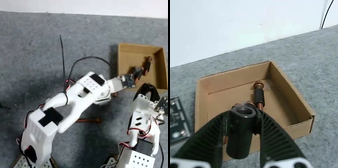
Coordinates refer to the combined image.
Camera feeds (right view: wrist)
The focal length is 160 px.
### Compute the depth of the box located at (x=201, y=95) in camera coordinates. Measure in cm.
~27.0 centimeters

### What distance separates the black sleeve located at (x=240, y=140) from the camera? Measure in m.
~0.114 meters

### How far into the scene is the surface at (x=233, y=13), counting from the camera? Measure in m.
~0.407 meters

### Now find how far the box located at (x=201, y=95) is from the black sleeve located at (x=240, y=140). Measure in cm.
~17.7 centimeters

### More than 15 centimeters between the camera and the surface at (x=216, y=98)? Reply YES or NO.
YES

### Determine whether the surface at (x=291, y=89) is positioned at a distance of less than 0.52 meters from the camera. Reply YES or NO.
YES

